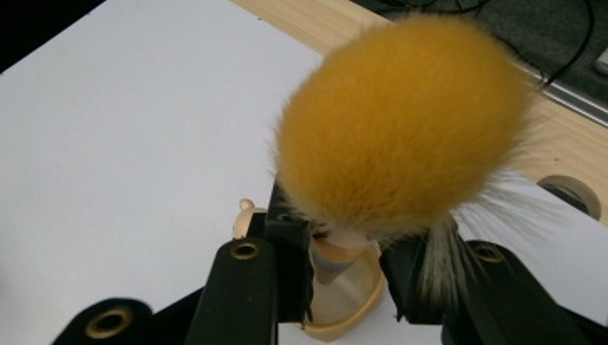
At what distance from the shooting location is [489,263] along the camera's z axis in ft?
0.225

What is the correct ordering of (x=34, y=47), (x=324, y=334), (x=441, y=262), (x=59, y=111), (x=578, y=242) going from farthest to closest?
(x=34, y=47)
(x=59, y=111)
(x=578, y=242)
(x=324, y=334)
(x=441, y=262)

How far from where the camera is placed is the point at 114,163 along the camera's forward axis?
1.142 feet

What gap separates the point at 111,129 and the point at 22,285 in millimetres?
157

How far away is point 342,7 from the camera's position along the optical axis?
0.426 meters

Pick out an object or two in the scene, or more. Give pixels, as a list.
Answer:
- makeup brush [401, 123]

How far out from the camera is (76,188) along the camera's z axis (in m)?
0.343

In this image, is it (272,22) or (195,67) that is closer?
(195,67)

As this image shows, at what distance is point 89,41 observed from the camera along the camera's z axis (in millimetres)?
438

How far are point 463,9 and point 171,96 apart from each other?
4.436 feet

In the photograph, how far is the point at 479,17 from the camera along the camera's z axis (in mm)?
1331

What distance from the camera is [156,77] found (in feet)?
1.276

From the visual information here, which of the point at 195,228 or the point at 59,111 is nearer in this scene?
the point at 195,228

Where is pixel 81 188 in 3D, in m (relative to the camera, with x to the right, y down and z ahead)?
(-0.209, 0.015, 0.342)

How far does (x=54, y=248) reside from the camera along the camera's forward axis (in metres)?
0.320

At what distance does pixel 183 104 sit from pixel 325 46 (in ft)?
0.547

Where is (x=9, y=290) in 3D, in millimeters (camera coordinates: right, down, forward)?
(-249, 100, 310)

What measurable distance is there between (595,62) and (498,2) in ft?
1.330
